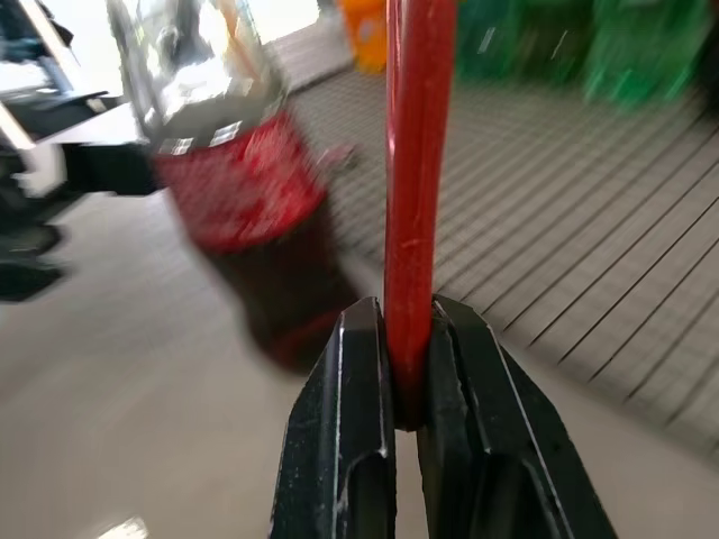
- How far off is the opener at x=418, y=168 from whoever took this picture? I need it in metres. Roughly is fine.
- 0.06 m
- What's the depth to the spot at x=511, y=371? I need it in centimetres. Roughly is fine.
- 7 cm
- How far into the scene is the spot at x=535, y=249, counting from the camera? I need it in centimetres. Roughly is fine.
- 24 cm
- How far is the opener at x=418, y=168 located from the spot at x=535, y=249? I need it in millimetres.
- 191 mm
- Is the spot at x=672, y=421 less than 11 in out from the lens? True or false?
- true
